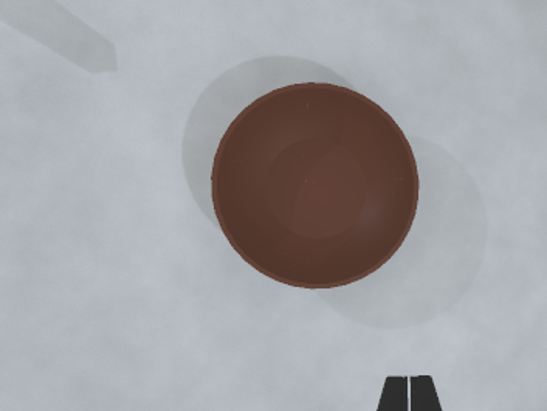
camera to the bowl near 315,185 distance pls
Report lengths in cm.
Roughly 33.1cm from the viewpoint.
How far would I have to move to get from the spot at pixel 467,320 to the bowl near 315,185 in a straight line, in cm?
approx 13.9cm
From the camera, how far is the spot at pixel 467,320, in cm?
The spot at pixel 467,320 sits about 33.1cm away.
